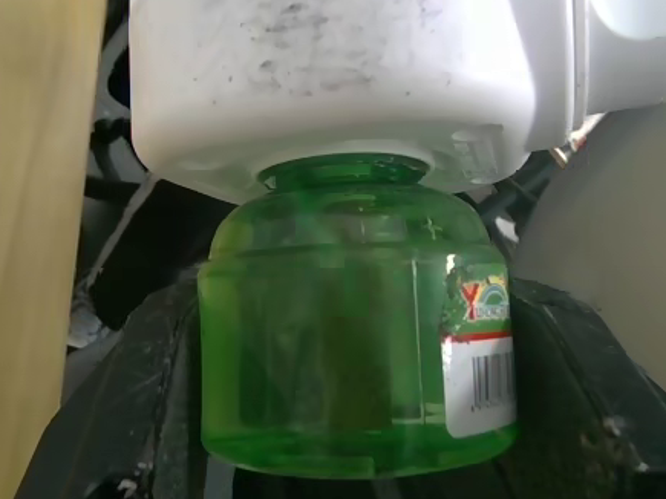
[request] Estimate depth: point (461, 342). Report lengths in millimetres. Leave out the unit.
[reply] 72
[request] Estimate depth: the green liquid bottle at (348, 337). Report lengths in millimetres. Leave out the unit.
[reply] 70
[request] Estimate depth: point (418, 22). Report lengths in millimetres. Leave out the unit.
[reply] 66
